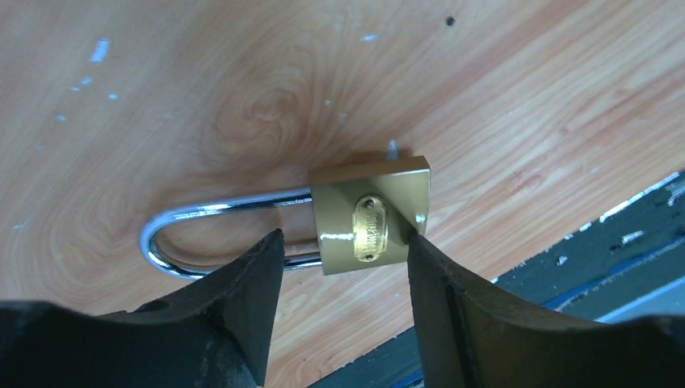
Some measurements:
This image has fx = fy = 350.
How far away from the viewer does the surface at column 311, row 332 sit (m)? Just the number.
0.210
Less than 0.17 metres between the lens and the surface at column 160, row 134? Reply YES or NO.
YES
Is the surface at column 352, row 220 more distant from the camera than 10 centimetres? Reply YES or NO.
YES
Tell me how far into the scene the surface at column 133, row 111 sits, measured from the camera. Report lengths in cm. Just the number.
11.0
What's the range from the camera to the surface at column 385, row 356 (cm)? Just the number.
24.6
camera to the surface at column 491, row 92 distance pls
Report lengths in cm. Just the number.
12.9
